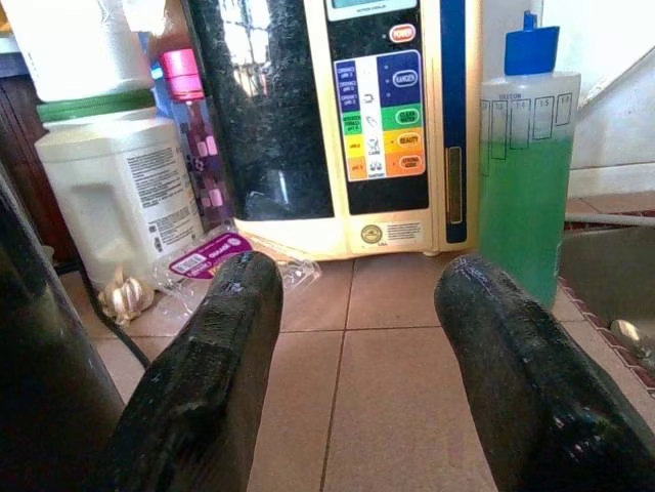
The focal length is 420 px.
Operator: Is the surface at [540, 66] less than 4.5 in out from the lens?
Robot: No
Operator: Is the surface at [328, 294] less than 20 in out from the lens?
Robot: Yes
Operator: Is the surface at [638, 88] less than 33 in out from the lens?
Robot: Yes
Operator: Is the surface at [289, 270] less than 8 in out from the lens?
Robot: No
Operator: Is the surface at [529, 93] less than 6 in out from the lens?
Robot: No
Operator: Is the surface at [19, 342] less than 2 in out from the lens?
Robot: No
